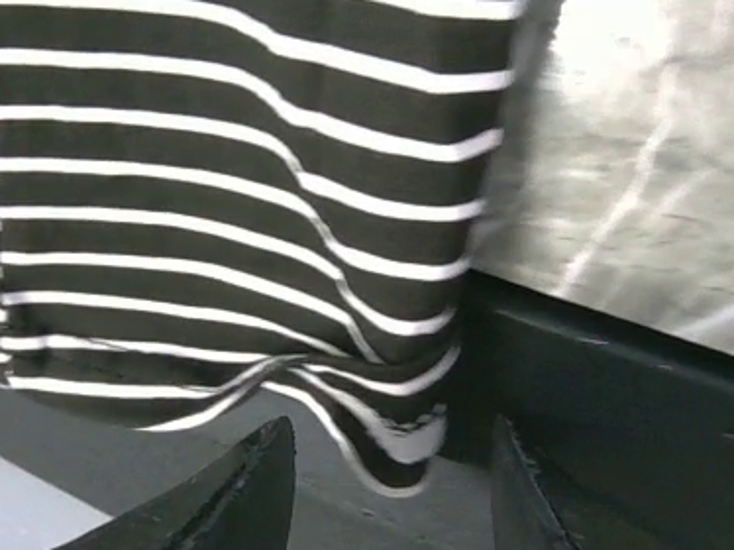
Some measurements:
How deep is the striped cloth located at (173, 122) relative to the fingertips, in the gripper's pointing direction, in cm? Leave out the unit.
3.4

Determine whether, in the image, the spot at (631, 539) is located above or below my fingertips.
below

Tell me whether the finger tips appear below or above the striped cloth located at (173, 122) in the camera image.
below

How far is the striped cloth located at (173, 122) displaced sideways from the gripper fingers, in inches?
1.5 left

